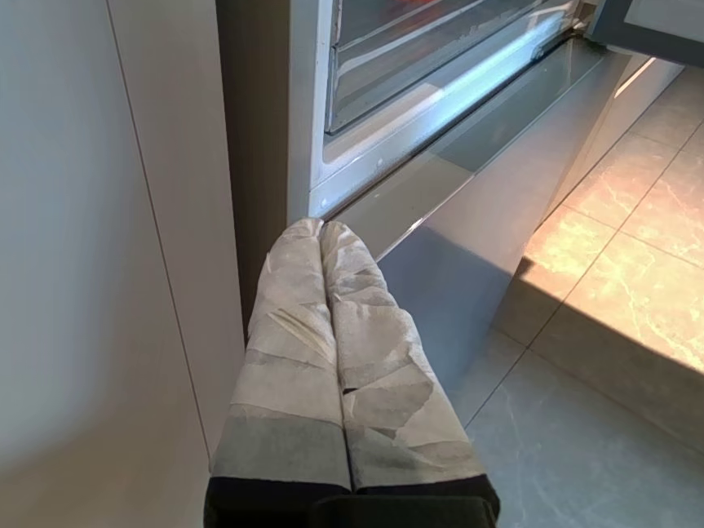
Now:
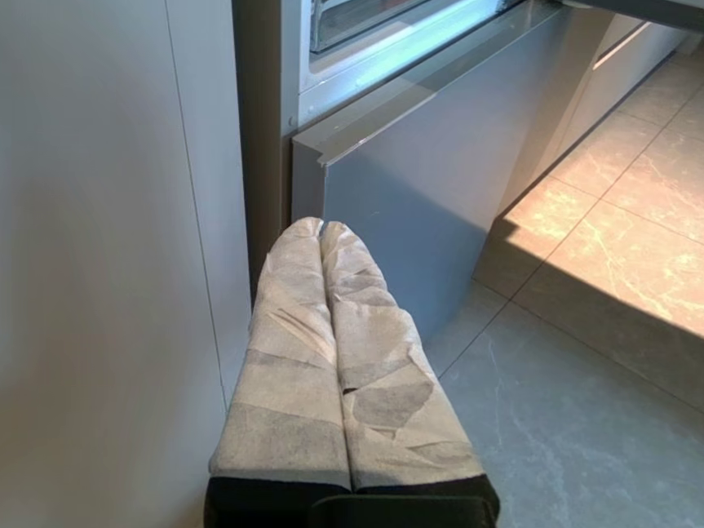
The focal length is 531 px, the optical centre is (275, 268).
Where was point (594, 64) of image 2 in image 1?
[616, 92]
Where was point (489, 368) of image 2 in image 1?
[508, 428]
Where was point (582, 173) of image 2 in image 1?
[598, 201]
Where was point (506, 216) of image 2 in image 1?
[521, 252]
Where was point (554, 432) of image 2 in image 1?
[583, 504]
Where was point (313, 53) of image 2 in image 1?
[327, 135]
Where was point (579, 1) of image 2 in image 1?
[625, 47]
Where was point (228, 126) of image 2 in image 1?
[220, 241]
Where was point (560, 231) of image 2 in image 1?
[578, 267]
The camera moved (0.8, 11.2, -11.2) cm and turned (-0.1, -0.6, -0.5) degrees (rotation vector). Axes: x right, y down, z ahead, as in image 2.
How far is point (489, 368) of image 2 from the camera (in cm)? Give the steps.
Match in image 1: (508, 428)
Lens distortion: small
Without the rotation = (508, 428) rotated by (0.1, 0.6, 0.5) degrees = (513, 430)
Parallax in y = 430 − 368 = 62 px
Pixels from centre = 430 − 268 = 162 px
Depth = (focal length × move down − pixels from centre × move ahead) / parallax = (531 × 11.2 − 162 × (-11.2)) / 62 = (5947.2 − (-1814.4)) / 62 = 7761.6 / 62 = 125.2 cm
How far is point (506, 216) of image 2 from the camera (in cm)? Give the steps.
Match in image 1: (521, 252)
Lens distortion: small
Without the rotation = (521, 252) rotated by (0.1, 0.6, 0.5) degrees = (528, 253)
Parallax in y = 253 − 216 = 37 px
Pixels from centre = 253 − 268 = -15 px
Depth = (focal length × move down − pixels from centre × move ahead) / parallax = (531 × 11.2 − (-15) × (-11.2)) / 37 = (5947.2 − 168) / 37 = 5779.2 / 37 = 156.2 cm
